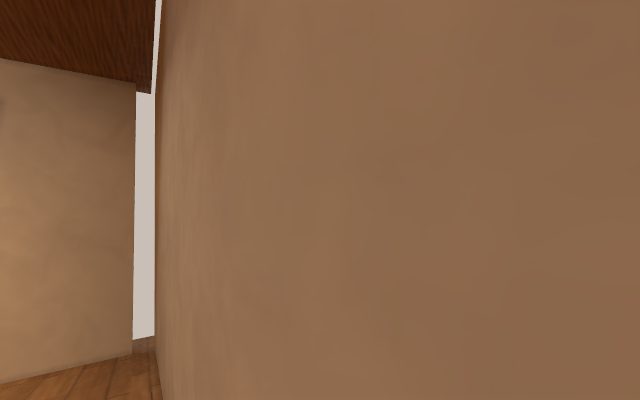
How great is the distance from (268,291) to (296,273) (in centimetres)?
7.3

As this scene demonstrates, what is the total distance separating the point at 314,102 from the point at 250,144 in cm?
15.8

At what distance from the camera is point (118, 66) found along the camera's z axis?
295.4 cm

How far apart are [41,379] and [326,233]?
336.3 cm

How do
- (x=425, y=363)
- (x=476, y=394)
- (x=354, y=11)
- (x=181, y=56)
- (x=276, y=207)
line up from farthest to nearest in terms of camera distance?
(x=181, y=56)
(x=276, y=207)
(x=354, y=11)
(x=425, y=363)
(x=476, y=394)

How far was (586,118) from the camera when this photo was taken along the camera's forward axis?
8.7 centimetres

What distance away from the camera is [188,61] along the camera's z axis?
0.871 m

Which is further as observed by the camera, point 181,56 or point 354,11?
point 181,56

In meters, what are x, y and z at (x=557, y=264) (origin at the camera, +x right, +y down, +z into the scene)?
(0.077, 0.021, 0.093)

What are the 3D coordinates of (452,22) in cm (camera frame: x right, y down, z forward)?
(5.8, -7.7, 12.5)

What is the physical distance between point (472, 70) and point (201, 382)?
2.514 feet

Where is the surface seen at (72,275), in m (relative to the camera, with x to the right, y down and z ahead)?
(-2.275, 0.694, 2.640)

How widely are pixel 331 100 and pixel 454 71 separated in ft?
0.317

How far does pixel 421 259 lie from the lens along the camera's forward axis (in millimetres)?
138

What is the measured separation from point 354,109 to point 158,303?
267.3 cm

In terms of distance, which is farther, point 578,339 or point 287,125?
point 287,125

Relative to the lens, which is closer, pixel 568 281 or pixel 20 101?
pixel 568 281

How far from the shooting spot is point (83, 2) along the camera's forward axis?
2.224 metres

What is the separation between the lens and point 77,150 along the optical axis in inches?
112.14

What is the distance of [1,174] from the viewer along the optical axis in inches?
99.74

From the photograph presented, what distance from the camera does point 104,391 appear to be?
1.937 metres

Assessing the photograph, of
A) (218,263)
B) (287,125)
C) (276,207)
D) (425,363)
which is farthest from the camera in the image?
(218,263)

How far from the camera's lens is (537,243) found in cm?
9.8
